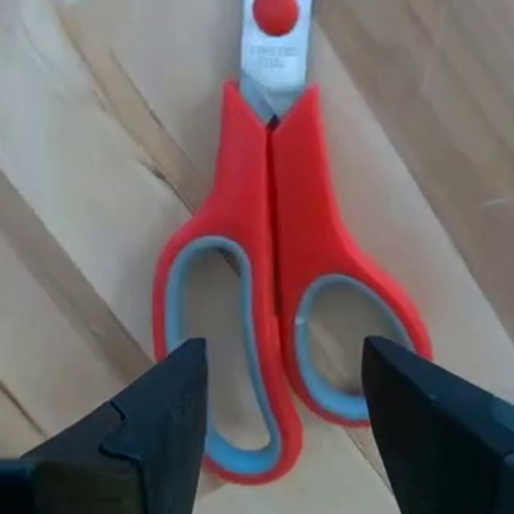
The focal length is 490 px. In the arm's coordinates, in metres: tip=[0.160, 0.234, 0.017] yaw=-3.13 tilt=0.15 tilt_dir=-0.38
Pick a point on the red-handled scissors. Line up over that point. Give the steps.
Red-handled scissors: pixel (269, 219)
Where the gripper would land: (298, 320)
Gap right in the picture ~ -0.008 m
Gap up in the picture ~ 0.026 m
Picture right, in the arm's axes = (cos(yaw), sin(yaw)) = (cos(-3.13), sin(-3.13)) = (-1.000, -0.012)
Picture up, in the arm's axes = (-sin(yaw), cos(yaw)) = (0.012, -1.000)
Move = gap right * picture right + gap up * picture up = -0.008 * (-1.000, -0.012) + 0.026 * (0.012, -1.000) = (0.008, -0.026) m
Goal = tip + move = (0.160, 0.234) + (0.008, -0.026) = (0.168, 0.208) m
Length of the move = sqrt(0.008**2 + (-0.026)**2) = 0.027 m
Lined up before the move (within 0.02 m)? 0.027 >= 0.02, so no
